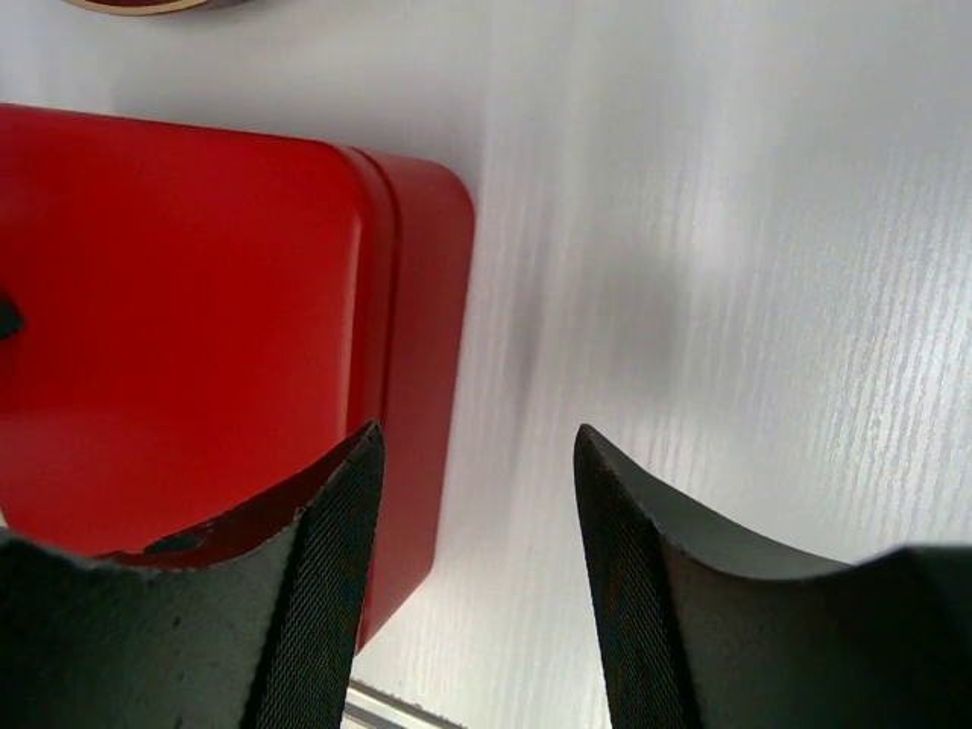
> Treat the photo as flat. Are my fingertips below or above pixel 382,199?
Below
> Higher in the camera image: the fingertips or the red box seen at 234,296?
The red box seen at 234,296
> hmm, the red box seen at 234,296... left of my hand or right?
Left
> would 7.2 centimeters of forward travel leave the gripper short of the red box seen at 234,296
Nope
